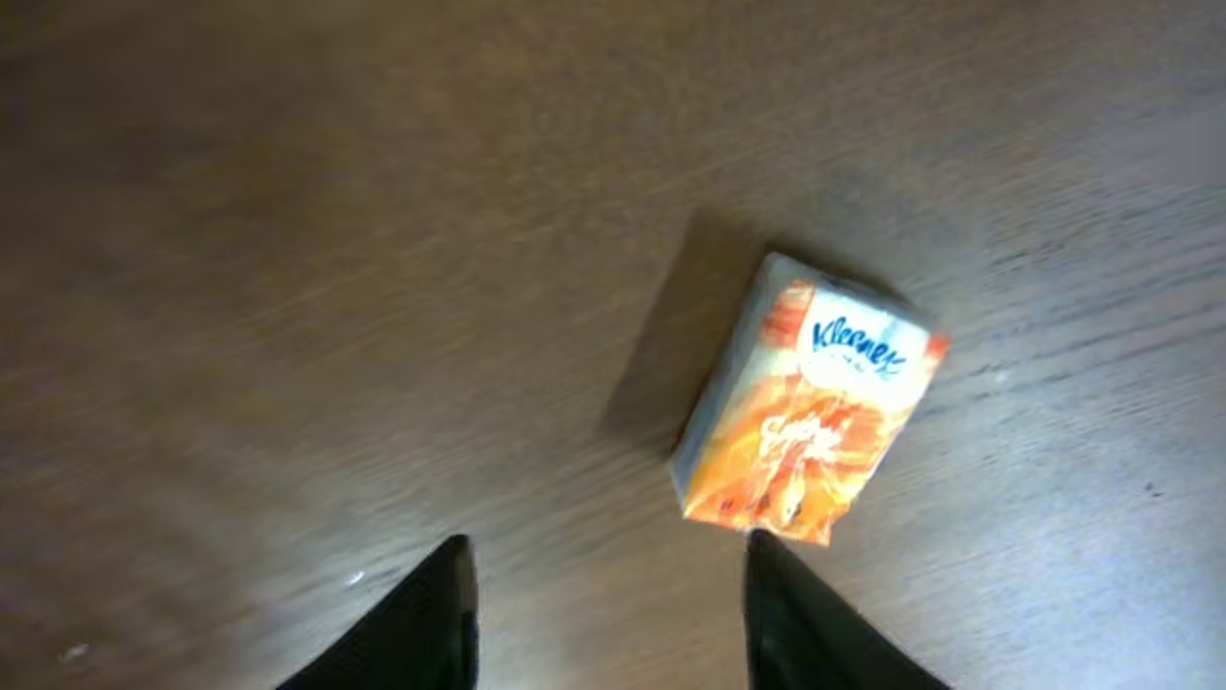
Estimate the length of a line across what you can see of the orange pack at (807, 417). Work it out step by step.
Physical span: about 5.0 cm
Opposite edges: (715, 375), (884, 453)
Apparent span = sqrt((884 - 715)^2 + (453 - 375)^2) = 186 px
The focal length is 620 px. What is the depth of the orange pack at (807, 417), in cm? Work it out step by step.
Distance from the camera = focal length * physical span / apparent span = 620 * 5.0 / 186 = 16.7 cm
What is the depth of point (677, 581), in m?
0.221
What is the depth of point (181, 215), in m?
0.153
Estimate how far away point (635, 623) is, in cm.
22.9
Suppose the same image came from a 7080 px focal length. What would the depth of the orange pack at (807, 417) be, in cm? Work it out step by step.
Distance from the camera = focal length * physical span / apparent span = 7080 * 5.0 / 186 = 190.3 cm
